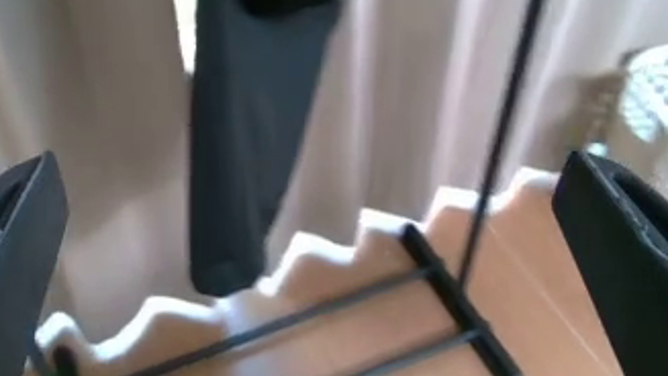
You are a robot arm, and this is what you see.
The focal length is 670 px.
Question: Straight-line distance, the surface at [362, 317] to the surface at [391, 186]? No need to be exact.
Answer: 1 foot

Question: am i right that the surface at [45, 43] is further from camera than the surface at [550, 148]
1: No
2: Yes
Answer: 1

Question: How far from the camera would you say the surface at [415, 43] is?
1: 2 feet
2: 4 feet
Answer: 2

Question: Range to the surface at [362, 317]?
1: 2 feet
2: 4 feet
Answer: 2

